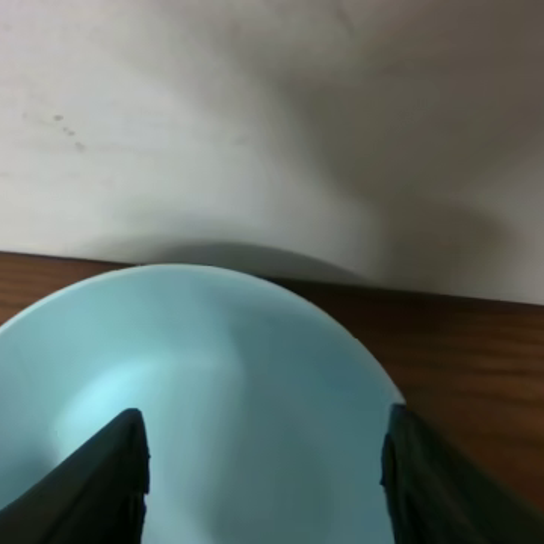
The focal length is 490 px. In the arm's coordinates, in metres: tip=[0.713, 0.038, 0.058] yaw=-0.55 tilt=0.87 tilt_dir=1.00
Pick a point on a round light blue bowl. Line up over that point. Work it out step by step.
Round light blue bowl: at (186, 342)
Where the gripper would land: (251, 467)
Error right in the picture ~ -0.021 m
Error up in the picture ~ 0.036 m
Picture right, in the arm's axes = (cos(yaw), sin(yaw)) = (cos(-0.55), sin(-0.55)) = (0.853, -0.523)
Picture up, in the arm's axes = (-sin(yaw), cos(yaw)) = (0.523, 0.853)
Move = error right * picture right + error up * picture up = -0.021 * (0.853, -0.523) + 0.036 * (0.523, 0.853) = (0.001, 0.042) m
New position = tip + move = (0.713, 0.038) + (0.001, 0.042) = (0.714, 0.080) m
Distance to move = sqrt(0.001**2 + 0.042**2) = 0.042 m
Lined up to begin with (within 0.02 m)? 0.042 >= 0.02, so no
